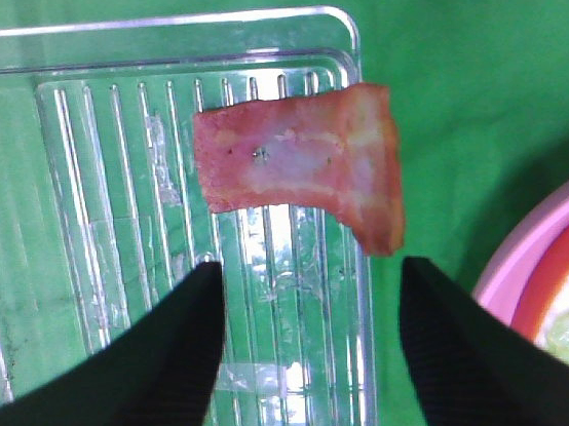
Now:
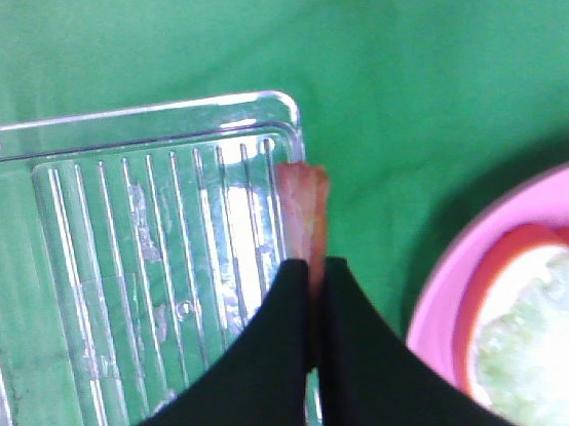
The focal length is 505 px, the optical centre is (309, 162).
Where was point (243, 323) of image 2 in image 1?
[271, 284]
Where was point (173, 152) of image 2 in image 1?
[198, 80]
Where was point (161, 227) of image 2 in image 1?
[182, 167]
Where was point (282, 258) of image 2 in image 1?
[320, 214]
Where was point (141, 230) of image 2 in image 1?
[159, 169]
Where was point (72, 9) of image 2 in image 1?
out of view
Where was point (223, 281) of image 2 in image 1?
[250, 235]
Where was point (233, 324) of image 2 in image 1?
[260, 284]
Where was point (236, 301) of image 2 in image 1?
[265, 258]
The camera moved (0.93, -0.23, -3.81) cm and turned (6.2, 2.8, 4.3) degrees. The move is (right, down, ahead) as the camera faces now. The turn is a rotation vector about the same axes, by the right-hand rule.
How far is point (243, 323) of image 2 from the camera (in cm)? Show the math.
In image 1: (271, 284)
Lens distortion: small
With the camera's turn undone = (271, 284) rotated by (-6.2, -2.8, -4.3) degrees = (256, 348)
Shift in y = 348 - 323 = 25 px
Pixels from centre = 348 - 162 = 186 px
Depth = (focal length * move down - pixels from centre * move ahead) / shift = (505 * (-0.23) - 186 * (-3.81)) / 25 = (-116.15 - (-708.66)) / 25 = 592.51 / 25 = 23.7 cm
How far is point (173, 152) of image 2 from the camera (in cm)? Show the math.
In image 1: (198, 80)
Lens distortion: small
With the camera's turn undone = (198, 80) rotated by (-6.2, -2.8, -4.3) degrees = (169, 144)
Shift in y = 144 - 152 = -8 px, too small to triangulate
Estimated depth: about 23.3 cm
